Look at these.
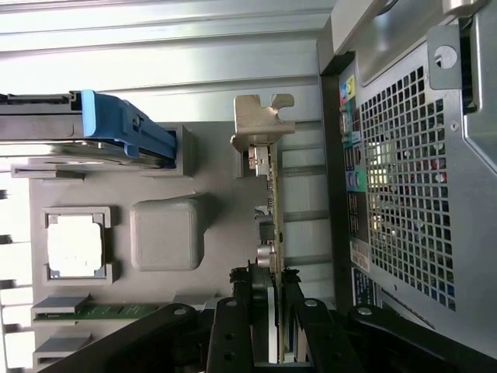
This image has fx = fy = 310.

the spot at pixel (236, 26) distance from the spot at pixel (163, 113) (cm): 10.0
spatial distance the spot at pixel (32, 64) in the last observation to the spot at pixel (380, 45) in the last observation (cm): 28.8
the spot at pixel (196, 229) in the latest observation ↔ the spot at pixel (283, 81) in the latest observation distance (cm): 18.8
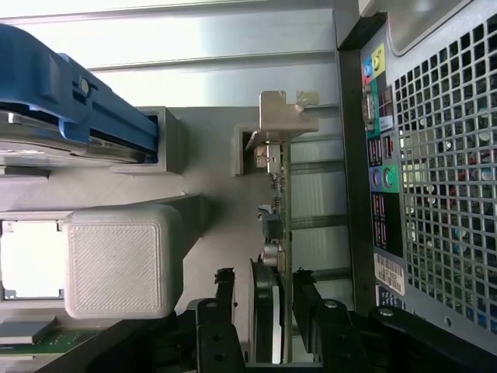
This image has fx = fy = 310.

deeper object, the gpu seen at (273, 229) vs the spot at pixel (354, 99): spot at pixel (354, 99)
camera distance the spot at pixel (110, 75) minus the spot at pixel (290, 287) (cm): 7.7
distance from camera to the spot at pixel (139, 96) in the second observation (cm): 22.1
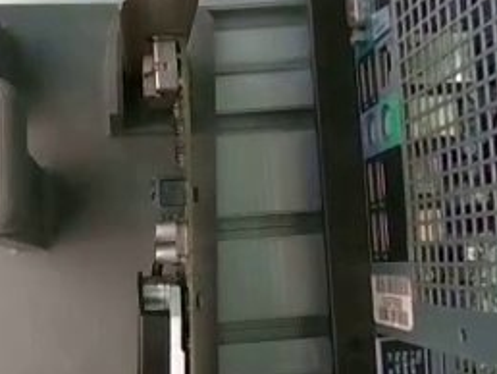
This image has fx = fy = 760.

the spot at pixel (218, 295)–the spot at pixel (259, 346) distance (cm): 2.5
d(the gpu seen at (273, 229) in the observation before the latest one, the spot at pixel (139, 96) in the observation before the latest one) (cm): 14.4
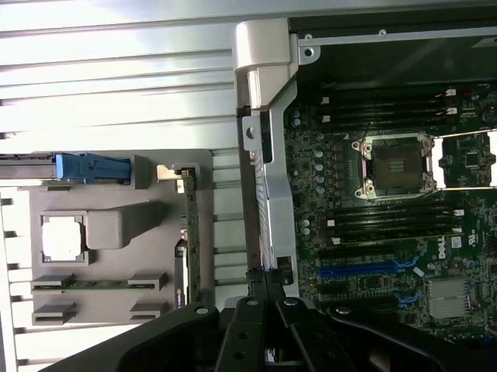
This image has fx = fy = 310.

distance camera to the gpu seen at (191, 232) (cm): 30.1
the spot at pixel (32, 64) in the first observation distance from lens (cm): 26.7
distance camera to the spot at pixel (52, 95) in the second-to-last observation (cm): 28.1
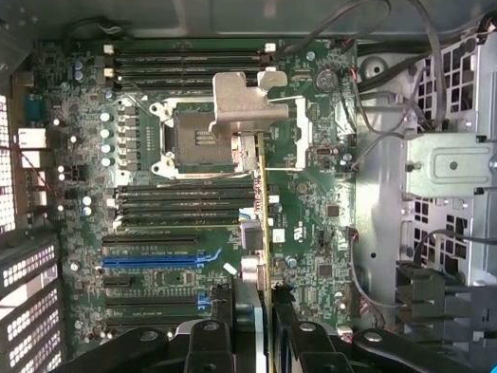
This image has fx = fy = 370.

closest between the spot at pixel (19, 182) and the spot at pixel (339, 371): spot at pixel (339, 371)
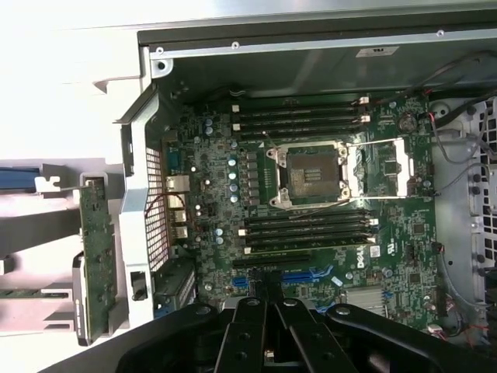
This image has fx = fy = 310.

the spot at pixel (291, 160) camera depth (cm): 34.8
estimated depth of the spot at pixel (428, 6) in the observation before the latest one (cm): 28.1
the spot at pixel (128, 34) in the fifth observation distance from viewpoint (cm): 32.9
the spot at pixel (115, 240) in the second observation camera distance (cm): 7.7
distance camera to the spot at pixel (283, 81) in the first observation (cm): 26.8
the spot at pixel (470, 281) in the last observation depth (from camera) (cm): 37.3
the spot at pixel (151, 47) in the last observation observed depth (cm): 19.8
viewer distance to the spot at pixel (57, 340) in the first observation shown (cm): 25.7
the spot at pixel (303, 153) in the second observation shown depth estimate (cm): 22.3
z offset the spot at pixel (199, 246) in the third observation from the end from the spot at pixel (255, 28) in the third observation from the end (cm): 14.8
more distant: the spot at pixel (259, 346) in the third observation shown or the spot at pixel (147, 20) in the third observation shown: spot at pixel (259, 346) in the third observation shown
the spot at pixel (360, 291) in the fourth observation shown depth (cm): 35.7
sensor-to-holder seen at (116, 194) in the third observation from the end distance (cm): 36.4
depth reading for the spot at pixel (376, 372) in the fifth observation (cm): 9.3
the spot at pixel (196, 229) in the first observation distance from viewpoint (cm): 12.6
